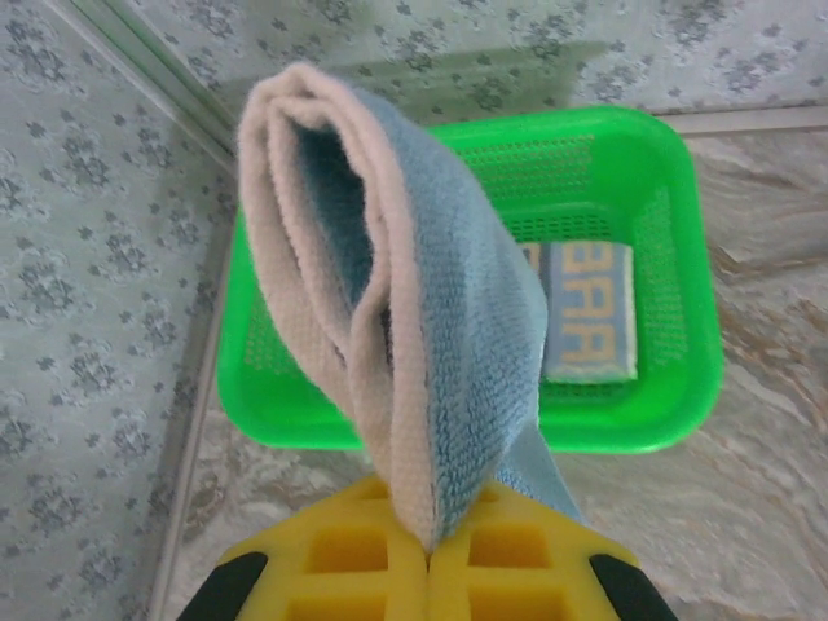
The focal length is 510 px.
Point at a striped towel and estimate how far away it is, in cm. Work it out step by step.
Pixel: (589, 325)
Opposite edges: (583, 240), (591, 383)
Apparent size = √((591 − 583)² + (383 − 240)²) = 143 px
Physical size ≈ 12.3 cm
Depth = focal length × physical size ÷ apparent size = 510 × 12.3 ÷ 143 = 43.9 cm
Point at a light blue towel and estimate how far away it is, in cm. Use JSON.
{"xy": [440, 298], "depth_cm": 7.1}
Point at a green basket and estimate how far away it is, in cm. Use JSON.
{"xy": [647, 427], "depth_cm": 33.1}
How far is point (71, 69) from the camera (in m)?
0.423
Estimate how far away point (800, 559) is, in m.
0.366
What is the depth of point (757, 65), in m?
0.436
